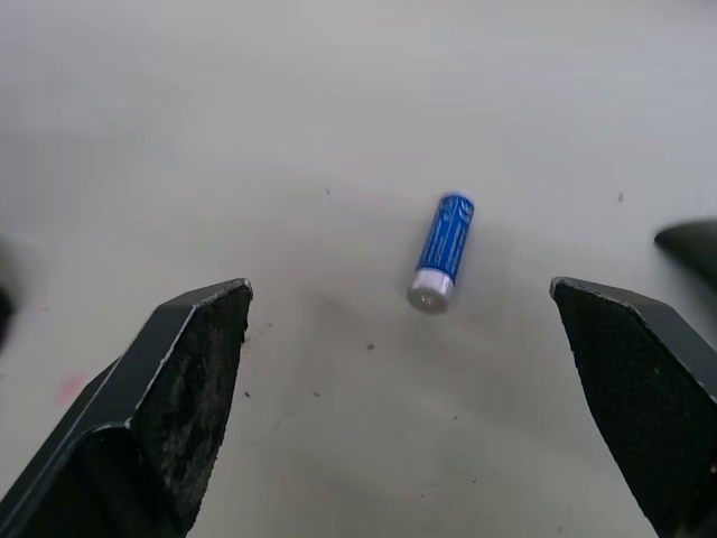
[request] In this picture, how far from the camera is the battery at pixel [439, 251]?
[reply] 15.2 centimetres.
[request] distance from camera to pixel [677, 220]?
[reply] 17.3 centimetres.
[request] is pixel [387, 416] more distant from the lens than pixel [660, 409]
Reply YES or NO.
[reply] YES.
